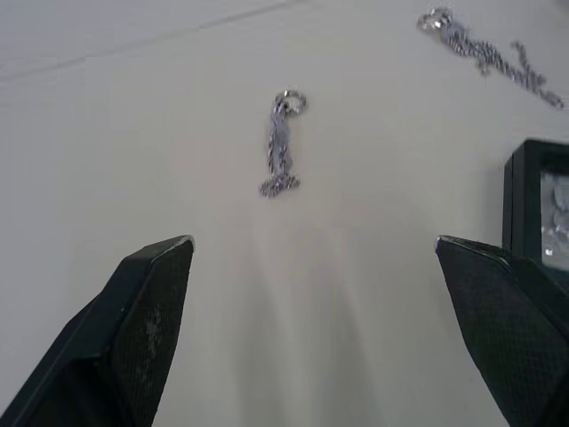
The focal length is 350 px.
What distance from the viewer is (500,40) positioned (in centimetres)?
22.0

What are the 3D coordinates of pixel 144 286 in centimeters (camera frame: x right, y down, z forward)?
(-2.7, 1.4, 6.6)

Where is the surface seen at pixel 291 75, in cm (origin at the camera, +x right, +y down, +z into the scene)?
(0.4, -8.9, 22.7)

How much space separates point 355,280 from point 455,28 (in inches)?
7.39

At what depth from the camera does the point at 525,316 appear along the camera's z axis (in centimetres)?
6.3

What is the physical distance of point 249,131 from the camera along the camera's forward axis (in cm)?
20.9

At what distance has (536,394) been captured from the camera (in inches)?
2.39

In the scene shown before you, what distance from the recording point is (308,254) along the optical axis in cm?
16.5

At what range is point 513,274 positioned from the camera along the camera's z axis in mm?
69

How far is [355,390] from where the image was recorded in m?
0.134

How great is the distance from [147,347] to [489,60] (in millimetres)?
241

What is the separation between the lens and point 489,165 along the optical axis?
177 mm

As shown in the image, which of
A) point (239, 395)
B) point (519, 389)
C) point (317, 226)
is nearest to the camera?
point (519, 389)

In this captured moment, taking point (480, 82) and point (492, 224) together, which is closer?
point (492, 224)

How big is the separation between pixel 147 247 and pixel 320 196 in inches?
4.29

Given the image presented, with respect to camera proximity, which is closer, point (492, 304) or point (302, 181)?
point (492, 304)

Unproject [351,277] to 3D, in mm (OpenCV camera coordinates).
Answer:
(30, 29, 157)

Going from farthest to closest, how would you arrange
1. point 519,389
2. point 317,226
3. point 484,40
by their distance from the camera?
point 484,40
point 317,226
point 519,389

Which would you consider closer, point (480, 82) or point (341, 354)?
point (341, 354)

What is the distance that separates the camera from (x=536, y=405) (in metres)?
0.061

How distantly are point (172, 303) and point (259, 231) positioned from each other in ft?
0.314

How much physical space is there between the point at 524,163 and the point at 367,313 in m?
0.098
